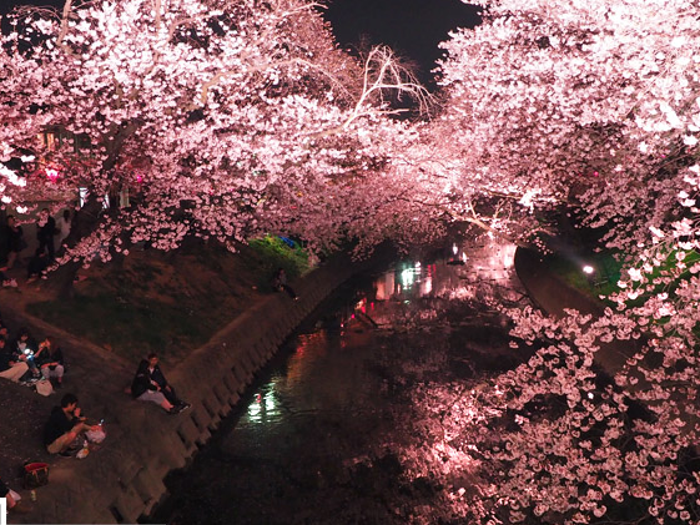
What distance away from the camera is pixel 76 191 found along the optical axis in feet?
74.5

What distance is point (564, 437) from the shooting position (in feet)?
41.3

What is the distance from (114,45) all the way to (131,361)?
28.8 ft

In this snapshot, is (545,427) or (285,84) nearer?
(545,427)

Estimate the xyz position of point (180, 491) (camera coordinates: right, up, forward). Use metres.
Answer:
(-3.59, -4.87, 12.30)

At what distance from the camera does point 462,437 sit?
569 inches

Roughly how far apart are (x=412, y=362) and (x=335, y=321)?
778 centimetres

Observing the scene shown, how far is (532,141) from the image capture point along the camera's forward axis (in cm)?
2178

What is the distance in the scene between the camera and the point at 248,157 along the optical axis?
19576mm

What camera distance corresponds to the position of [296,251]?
109 feet

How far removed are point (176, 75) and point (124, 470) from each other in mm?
11178

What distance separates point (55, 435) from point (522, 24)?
19.8 meters

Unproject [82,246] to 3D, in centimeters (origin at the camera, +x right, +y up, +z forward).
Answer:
(-760, 46, 1655)

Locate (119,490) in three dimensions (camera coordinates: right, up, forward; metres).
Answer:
(-4.31, -4.27, 10.86)

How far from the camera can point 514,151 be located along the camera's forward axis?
22.8 metres

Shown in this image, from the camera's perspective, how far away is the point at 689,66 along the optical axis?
10809 millimetres

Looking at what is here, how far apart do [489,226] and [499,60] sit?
835cm

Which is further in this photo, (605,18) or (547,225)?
(547,225)

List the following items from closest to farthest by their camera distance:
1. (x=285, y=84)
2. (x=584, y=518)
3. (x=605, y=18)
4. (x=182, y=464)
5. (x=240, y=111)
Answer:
1. (x=584, y=518)
2. (x=182, y=464)
3. (x=605, y=18)
4. (x=240, y=111)
5. (x=285, y=84)

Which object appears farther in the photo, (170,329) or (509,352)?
(509,352)

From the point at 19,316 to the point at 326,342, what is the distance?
11.7 m

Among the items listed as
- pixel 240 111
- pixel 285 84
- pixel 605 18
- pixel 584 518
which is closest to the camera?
pixel 584 518

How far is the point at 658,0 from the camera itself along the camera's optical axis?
10.0 meters
